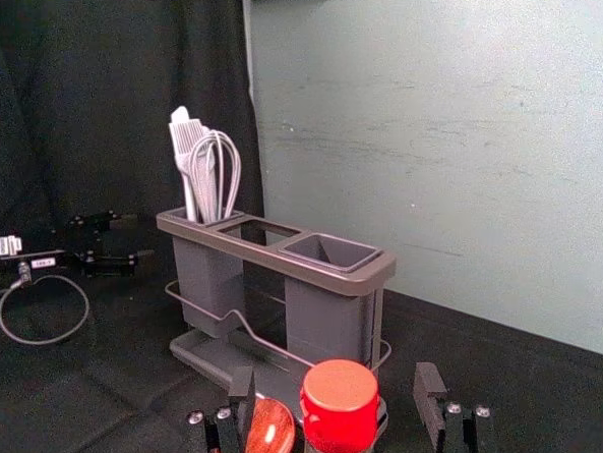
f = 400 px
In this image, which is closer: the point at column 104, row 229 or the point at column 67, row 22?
the point at column 104, row 229
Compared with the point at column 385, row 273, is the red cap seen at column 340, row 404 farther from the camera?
no
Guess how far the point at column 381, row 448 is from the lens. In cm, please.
about 33.6 cm
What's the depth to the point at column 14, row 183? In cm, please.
about 76.8 cm
